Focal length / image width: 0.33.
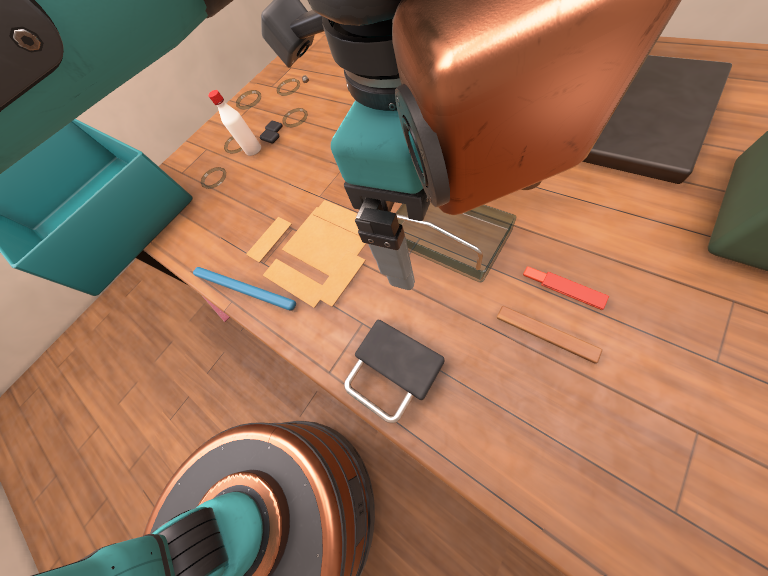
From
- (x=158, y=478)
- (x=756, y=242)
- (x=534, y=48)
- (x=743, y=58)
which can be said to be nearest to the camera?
(x=534, y=48)

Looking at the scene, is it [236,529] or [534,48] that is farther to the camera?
[236,529]

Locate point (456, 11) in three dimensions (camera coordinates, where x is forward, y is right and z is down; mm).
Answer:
(67, 17, -65)

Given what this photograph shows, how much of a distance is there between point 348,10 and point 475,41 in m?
0.064

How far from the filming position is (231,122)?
0.755m

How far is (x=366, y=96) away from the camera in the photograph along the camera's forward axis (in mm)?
133

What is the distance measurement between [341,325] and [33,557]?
1.964 m

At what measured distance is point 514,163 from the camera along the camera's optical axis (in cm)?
9.7

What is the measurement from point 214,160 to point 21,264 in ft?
1.670

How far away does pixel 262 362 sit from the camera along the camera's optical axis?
141.5cm

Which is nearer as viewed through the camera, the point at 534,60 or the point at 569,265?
the point at 534,60

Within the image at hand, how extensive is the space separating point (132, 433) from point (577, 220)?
6.631 ft

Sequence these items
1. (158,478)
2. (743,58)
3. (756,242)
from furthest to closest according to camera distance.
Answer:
(158,478)
(743,58)
(756,242)

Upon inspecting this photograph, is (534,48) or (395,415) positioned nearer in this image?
(534,48)

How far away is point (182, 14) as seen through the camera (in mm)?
70

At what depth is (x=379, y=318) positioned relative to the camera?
548 millimetres

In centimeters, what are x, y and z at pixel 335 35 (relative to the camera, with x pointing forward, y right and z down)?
(11.5, -2.0, -10.3)

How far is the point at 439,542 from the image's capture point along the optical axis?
989 mm

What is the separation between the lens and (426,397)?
0.472 m

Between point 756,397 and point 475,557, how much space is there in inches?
38.27

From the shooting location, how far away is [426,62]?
0.222 feet

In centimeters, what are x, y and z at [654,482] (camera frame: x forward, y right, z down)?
(37.3, 35.8, 25.7)

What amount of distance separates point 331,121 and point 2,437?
2.437 m
